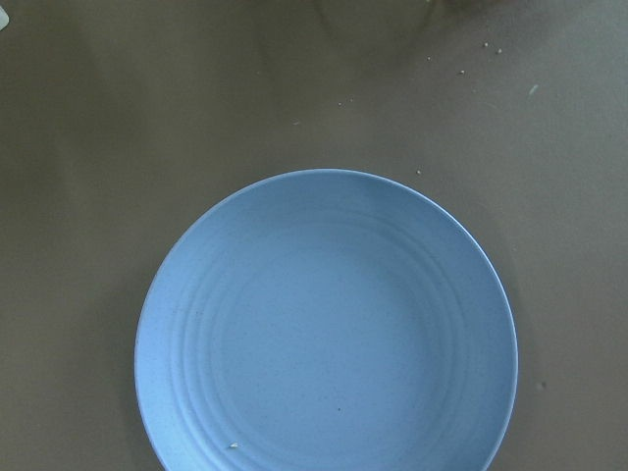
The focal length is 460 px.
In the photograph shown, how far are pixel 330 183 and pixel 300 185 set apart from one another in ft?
0.06

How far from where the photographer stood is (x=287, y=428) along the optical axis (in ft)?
0.94

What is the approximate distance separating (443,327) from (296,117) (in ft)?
0.55

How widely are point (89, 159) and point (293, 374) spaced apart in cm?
19.3

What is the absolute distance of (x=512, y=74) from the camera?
1.021ft

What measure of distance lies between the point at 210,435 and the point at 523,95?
30.1 centimetres

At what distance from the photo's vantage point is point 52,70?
0.30m

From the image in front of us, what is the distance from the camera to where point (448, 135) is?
1.010 ft

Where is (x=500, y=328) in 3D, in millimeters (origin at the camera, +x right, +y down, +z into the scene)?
(115, 55, 281)

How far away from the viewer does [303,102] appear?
1.006 ft

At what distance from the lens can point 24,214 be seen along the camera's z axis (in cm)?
29.6

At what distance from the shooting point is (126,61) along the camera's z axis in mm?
304

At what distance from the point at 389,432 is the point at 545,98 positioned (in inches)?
9.64

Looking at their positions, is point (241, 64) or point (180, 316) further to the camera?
point (241, 64)

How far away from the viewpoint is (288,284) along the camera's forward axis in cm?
29.6

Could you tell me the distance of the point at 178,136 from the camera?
0.992ft

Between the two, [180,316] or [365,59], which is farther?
[365,59]

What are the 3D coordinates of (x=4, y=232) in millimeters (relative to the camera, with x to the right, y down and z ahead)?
(-201, -4, 295)

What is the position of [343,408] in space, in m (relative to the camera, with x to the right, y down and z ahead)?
(0.019, 0.108, 0.289)

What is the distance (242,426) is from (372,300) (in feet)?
0.37
